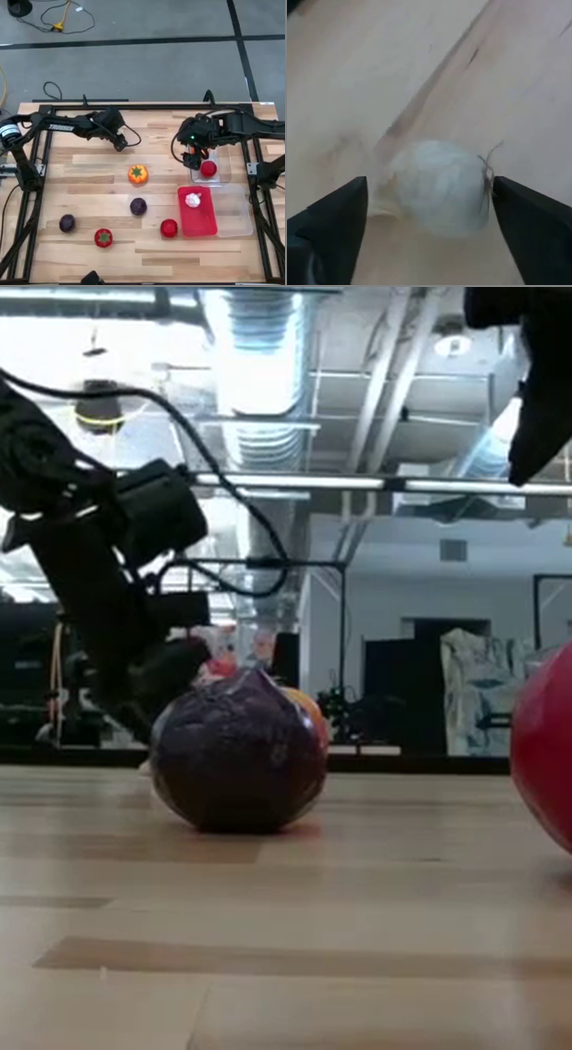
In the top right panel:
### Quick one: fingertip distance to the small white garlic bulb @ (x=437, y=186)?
The small white garlic bulb @ (x=437, y=186) is 13 millimeters away.

